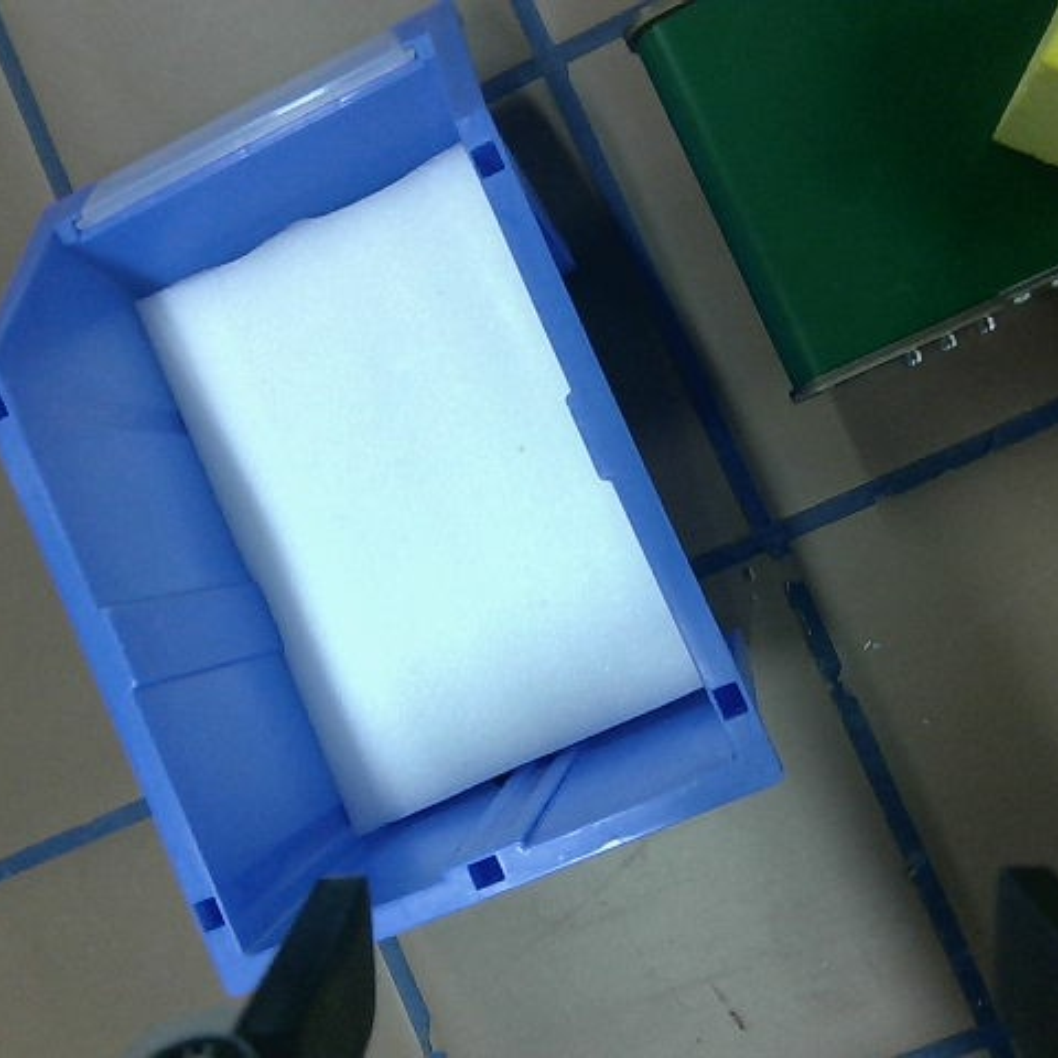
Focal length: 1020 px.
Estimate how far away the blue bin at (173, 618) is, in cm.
34.9
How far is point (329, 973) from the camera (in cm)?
12.1
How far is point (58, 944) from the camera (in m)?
0.504
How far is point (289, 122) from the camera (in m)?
0.409
